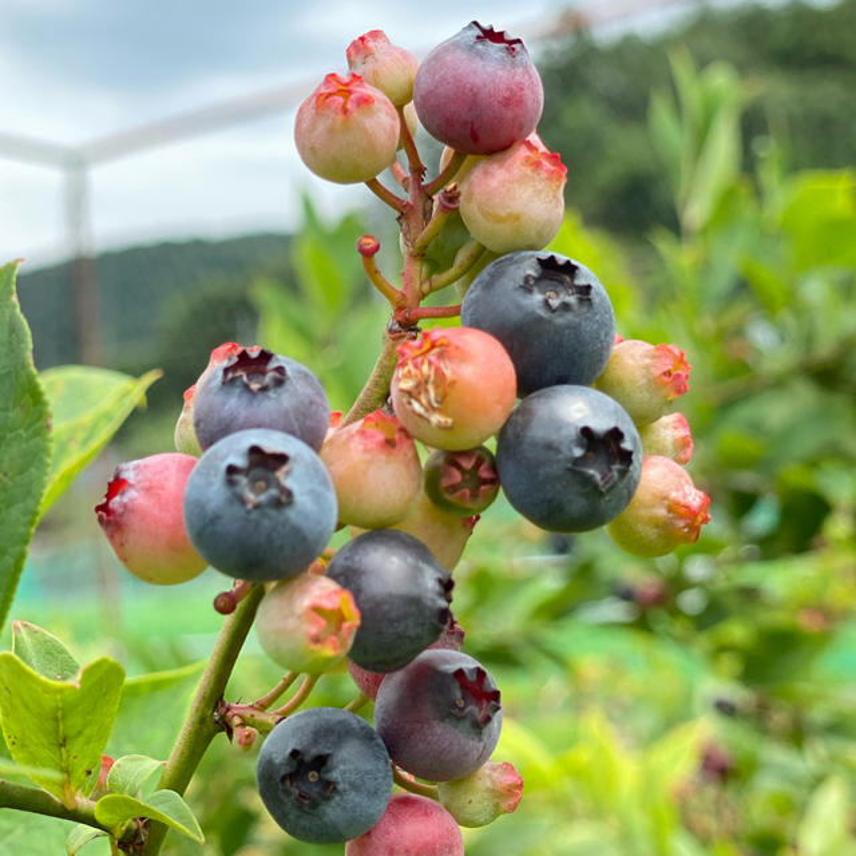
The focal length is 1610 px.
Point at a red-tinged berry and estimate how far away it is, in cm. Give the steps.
Position in the image: (479, 91)
Edge pixels: (415, 83), (543, 99)
Size in the image = sqrt((543 - 415)**2 + (99 - 83)**2) = 129 px
Real size ~ 1.4 cm
Depth = focal length * real size / size in the image = 1610 * 1.4 / 129 = 17.5 cm
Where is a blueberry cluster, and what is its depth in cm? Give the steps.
Position in the image: (411, 450)
Edge pixels: (324, 837), (504, 35)
Size in the image = sqrt((504 - 324)**2 + (837 - 35)**2) = 822 px
Real size ~ 8.2 cm
Depth = focal length * real size / size in the image = 1610 * 8.2 / 822 = 16.1 cm
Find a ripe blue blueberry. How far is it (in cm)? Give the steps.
Position in the image: (260, 504)
Edge pixels: (218, 440), (301, 570)
Size in the image = sqrt((301 - 218)**2 + (570 - 440)**2) = 154 px
Real size ~ 1.4 cm
Depth = focal length * real size / size in the image = 1610 * 1.4 / 154 = 14.6 cm
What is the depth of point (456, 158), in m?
0.173
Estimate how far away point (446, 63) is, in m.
0.172
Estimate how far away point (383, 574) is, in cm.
15.1
